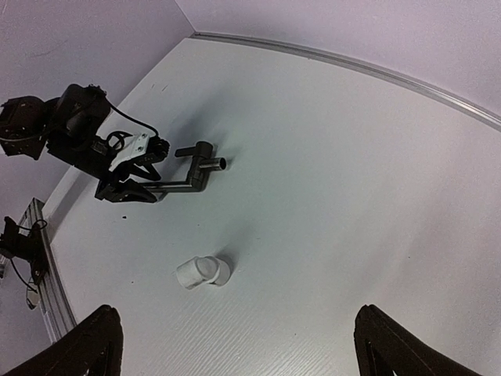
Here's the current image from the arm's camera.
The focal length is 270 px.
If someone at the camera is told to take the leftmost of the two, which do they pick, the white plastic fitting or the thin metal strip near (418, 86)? the white plastic fitting
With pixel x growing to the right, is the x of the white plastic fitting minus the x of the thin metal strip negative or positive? negative
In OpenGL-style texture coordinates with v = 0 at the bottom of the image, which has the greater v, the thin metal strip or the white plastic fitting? the thin metal strip
